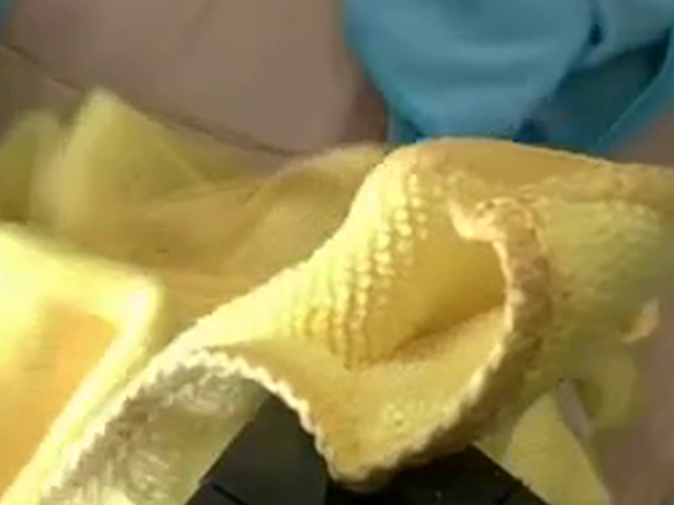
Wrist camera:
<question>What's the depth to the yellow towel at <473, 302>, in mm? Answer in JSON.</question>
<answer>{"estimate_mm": 101}</answer>
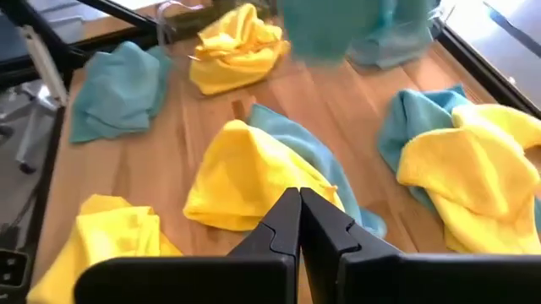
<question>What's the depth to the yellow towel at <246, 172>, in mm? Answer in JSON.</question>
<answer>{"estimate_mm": 359}</answer>
